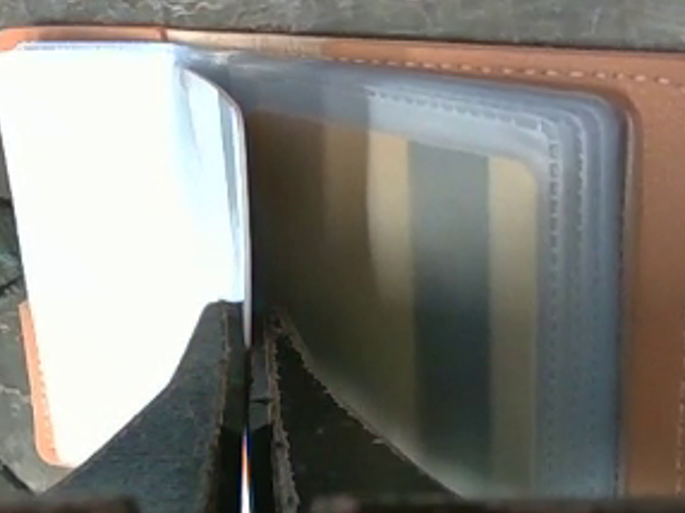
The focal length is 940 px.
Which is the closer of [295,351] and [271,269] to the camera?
[295,351]

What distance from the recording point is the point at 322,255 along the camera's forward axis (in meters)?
0.148

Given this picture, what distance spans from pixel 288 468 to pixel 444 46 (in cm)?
6.2

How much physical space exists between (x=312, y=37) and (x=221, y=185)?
31mm

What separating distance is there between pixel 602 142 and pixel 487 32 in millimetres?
21

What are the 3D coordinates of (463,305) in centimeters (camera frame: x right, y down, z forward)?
(1.6, 0.7, 13.1)

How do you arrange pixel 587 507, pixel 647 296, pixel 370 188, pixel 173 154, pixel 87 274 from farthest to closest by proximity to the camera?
pixel 87 274 → pixel 173 154 → pixel 370 188 → pixel 647 296 → pixel 587 507

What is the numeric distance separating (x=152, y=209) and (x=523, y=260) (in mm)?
78

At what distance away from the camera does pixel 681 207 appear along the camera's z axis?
107mm

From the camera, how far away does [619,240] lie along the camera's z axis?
0.371 ft

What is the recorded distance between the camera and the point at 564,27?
110 mm

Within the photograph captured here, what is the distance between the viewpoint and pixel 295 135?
14.5cm

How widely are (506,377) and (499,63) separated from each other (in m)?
0.042

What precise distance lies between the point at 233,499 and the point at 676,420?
62 millimetres

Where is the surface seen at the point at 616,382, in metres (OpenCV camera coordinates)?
(0.033, 0.015, 0.119)

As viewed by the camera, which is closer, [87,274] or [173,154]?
[173,154]

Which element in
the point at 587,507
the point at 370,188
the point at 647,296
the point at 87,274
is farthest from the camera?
the point at 87,274

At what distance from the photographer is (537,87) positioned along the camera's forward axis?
114 millimetres

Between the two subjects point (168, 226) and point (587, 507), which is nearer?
point (587, 507)

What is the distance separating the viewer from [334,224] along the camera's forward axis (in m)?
0.144

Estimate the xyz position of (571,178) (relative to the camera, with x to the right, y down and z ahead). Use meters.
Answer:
(0.027, -0.009, 0.113)

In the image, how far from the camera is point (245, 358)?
0.400ft

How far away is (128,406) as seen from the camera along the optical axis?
7.57 inches
